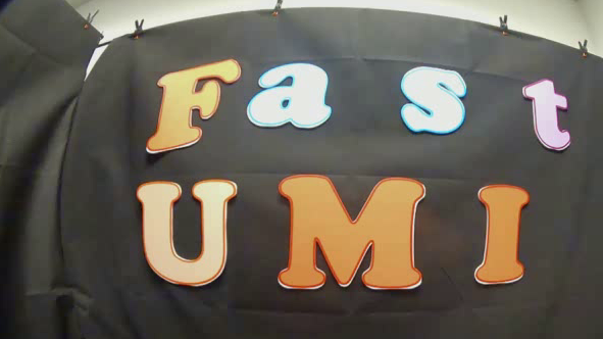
depth check: pixel (x=308, y=123) beyond pixel (x=443, y=301)? True or false?
=> true
Please report the distance between the lens and pixel (x=575, y=74).
=> The distance between the lens and pixel (x=575, y=74) is 94.1 cm.
Quick one: depth of pixel (x=586, y=70)?
=> Pixel (x=586, y=70) sits 94.2 cm from the camera.
